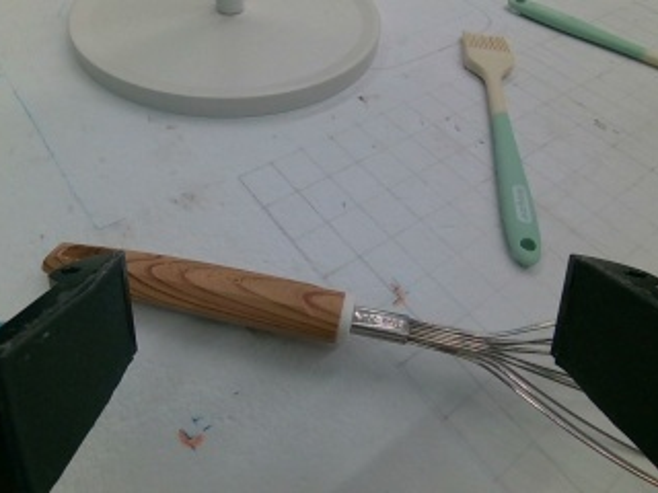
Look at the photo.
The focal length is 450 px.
> 500 millimetres — is the surface at column 354, row 68 closer than that to the camera?
Yes
> Give me the depth of the surface at column 15, row 337. Write numbers in words.
Fifty-five millimetres
> The surface at column 173, row 278 — depth? Write numbers in words.
One hundred sixty-one millimetres
> Depth reading at the surface at column 272, row 272? Write numbers in words.
One hundred ninety millimetres
> In terms of distance from the camera, does the surface at column 634, row 356 exceed the surface at column 167, row 418?
No
> Estimate the distance from the camera to the surface at column 344, row 31. Write numbers in words.
Two hundred ninety-eight millimetres
> Give the 3D distance separating the surface at column 173, row 278 and the surface at column 634, row 356. Write numbers in words.
One hundred thirty-six millimetres
